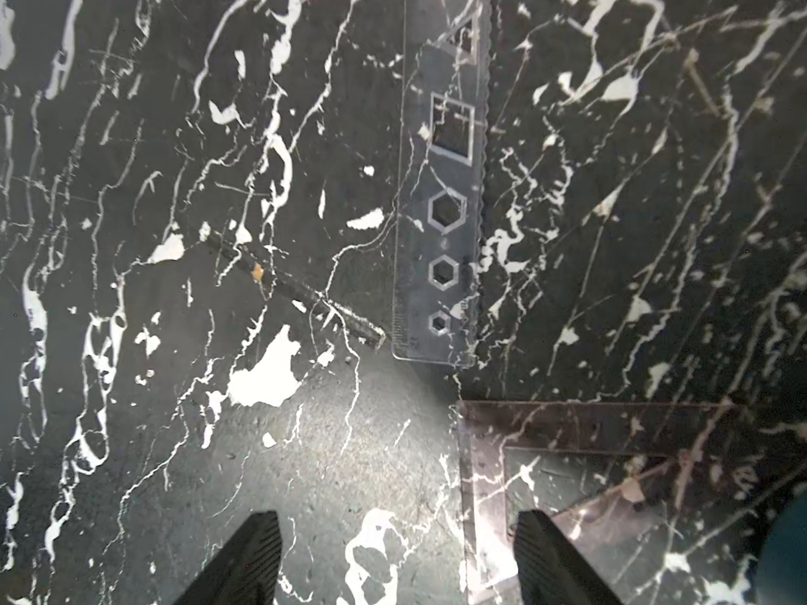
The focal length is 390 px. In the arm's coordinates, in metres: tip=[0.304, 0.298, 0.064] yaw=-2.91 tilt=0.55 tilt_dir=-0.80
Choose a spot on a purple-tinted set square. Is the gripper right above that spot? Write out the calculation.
Purple-tinted set square: at (583, 422)
Spot straight below the gripper: (445, 454)
Offset right in the image ≈ 0.046 m
Offset up in the image ≈ 0.016 m
Image right, in the arm's axes = (cos(yaw), sin(yaw)) = (cos(-2.91), sin(-2.91)) = (-0.973, -0.230)
Image up, in the arm's axes = (-sin(yaw), cos(yaw)) = (0.230, -0.973)
Move = offset right × image right + offset up × image up = 0.046 × (-0.973, -0.230) + 0.016 × (0.230, -0.973) = (-0.041, -0.026) m
New position = tip + move = (0.304, 0.298) + (-0.041, -0.026) = (0.263, 0.272) m
Length of the move = √((-0.041)² + (-0.026)²) = 0.049 m
Lined up (within 0.02 m)? 0.049 ≥ 0.02, so no
